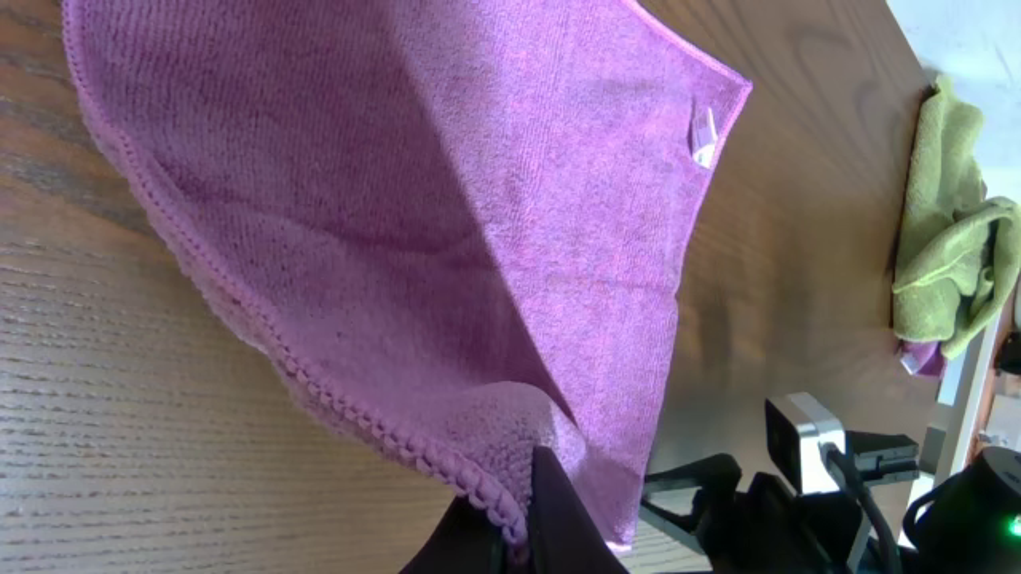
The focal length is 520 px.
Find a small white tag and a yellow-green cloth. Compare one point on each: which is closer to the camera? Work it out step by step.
Small white tag: pixel (704, 126), depth ≈ 30.7 cm
Yellow-green cloth: pixel (959, 252), depth ≈ 53.1 cm
Comparison: 30.7 < 53.1
Closer: small white tag
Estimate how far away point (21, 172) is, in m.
0.138
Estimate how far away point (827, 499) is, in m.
0.265
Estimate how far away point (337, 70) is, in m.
0.184
